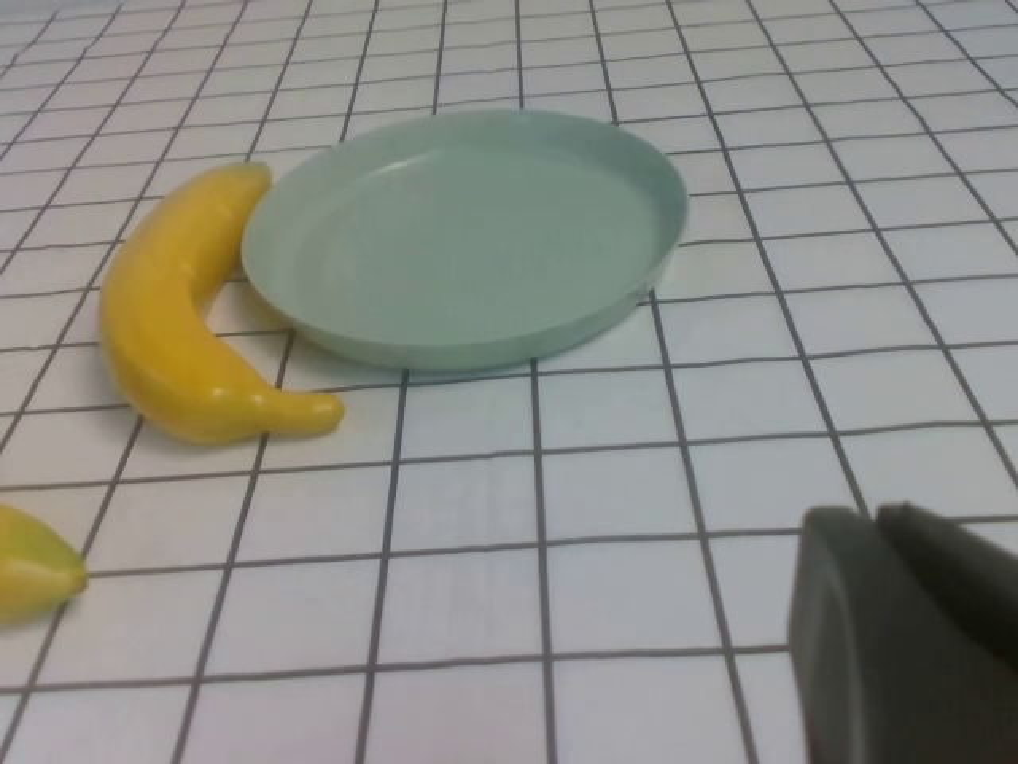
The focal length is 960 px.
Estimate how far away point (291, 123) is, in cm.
56.8
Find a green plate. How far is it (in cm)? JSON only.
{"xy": [463, 223], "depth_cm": 44.2}
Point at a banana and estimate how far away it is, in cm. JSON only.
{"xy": [167, 335], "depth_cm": 34.7}
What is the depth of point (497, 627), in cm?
27.5
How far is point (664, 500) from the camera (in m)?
0.306
